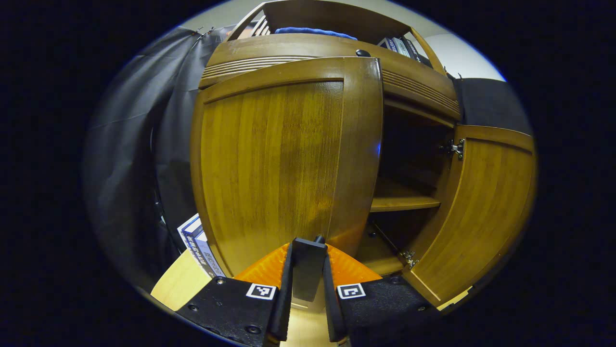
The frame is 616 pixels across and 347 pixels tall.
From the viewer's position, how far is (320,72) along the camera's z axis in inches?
4.08

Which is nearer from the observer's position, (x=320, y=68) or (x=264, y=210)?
(x=320, y=68)

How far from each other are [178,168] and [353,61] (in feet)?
2.087

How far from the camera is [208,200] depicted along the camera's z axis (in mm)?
165

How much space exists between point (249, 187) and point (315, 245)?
0.293 feet

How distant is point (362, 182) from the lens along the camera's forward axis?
4.48 inches

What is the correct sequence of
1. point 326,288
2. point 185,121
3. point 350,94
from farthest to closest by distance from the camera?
1. point 185,121
2. point 350,94
3. point 326,288

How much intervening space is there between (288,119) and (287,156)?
3.7 cm

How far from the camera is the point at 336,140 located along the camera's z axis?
119mm

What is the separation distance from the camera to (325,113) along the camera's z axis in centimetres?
11.6

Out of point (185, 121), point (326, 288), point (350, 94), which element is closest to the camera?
point (326, 288)

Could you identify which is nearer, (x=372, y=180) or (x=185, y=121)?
(x=372, y=180)

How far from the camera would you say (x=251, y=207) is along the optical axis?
15.1cm

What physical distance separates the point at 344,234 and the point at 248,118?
5.93 inches

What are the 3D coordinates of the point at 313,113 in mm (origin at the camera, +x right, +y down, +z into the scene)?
(5, -57, 118)

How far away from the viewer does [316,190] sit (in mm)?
132

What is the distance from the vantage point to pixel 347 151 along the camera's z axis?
0.368 ft

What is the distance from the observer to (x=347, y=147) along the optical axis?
11.2 centimetres

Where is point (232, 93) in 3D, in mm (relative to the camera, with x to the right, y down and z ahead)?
(-78, -96, 126)

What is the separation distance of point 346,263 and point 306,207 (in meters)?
0.067

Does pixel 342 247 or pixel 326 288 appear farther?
pixel 342 247

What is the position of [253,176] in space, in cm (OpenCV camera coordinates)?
(-5.2, 0.2, 14.2)

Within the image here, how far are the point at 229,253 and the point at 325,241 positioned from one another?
0.157 metres
